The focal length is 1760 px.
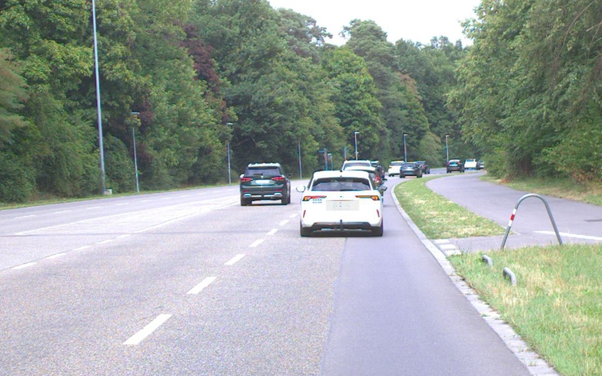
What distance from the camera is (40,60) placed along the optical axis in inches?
3156

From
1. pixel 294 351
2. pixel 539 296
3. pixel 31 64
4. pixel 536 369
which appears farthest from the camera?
pixel 31 64

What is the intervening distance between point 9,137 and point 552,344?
2602 inches

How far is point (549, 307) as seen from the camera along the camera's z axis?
59.9 feet

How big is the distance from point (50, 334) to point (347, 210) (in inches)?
780

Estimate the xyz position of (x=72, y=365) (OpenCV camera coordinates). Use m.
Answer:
(-1.83, 1.42, 14.11)

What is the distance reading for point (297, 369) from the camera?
13.6 m

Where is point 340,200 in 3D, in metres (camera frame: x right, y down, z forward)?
(0.80, 0.27, 36.25)

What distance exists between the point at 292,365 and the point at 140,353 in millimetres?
1621

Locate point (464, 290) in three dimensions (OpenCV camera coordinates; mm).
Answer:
(2033, 1270, 21821)

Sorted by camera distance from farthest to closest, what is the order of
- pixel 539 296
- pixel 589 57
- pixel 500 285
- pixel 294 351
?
pixel 589 57
pixel 500 285
pixel 539 296
pixel 294 351

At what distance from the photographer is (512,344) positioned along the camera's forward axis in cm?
1535

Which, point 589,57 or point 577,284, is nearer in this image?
point 577,284

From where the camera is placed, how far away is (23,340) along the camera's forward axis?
16.2 metres

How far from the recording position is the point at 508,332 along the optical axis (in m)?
16.5

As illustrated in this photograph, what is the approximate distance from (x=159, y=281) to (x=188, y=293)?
2228 mm

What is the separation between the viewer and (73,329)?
56.5 feet

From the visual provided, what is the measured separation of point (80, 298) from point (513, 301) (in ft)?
17.6

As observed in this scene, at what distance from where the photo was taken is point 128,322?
701 inches

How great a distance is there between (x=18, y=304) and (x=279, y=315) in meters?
3.42

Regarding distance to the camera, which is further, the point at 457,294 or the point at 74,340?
the point at 457,294

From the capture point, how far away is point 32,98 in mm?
79397

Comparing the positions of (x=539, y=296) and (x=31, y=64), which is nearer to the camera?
(x=539, y=296)
